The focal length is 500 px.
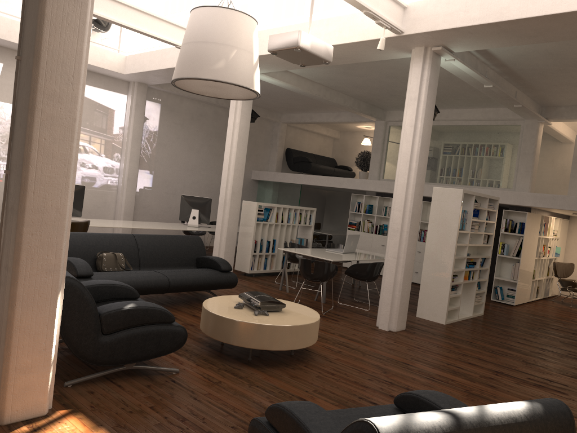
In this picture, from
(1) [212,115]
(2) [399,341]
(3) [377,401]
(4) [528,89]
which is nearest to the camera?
(3) [377,401]

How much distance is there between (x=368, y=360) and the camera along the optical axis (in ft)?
23.0

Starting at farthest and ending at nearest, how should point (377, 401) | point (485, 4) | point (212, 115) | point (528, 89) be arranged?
1. point (212, 115)
2. point (528, 89)
3. point (485, 4)
4. point (377, 401)

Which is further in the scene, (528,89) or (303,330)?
(528,89)

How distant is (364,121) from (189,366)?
12814mm

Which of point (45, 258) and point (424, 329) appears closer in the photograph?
point (45, 258)

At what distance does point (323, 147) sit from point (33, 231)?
1890 centimetres

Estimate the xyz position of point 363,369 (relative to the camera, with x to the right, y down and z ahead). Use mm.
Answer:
(986, 2020, 6597)

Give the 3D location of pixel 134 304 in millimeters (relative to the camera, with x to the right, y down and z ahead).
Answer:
(-1625, 933, 5287)

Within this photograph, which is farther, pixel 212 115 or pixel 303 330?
pixel 212 115

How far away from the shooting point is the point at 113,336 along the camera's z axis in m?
5.12

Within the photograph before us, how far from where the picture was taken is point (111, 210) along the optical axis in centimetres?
1521

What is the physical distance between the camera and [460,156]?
14926 mm

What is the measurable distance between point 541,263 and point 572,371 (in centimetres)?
757

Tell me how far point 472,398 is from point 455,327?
3.87m

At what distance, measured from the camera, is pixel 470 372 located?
7035 mm

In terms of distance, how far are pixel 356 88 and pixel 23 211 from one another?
11.1 m

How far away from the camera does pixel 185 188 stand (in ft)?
56.1

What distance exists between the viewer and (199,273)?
8950mm

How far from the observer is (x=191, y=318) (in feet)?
26.4

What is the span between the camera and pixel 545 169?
55.2 feet

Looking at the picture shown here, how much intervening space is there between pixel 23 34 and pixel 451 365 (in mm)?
6645

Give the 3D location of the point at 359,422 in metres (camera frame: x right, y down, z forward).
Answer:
(0.35, 1.01, 2.45)
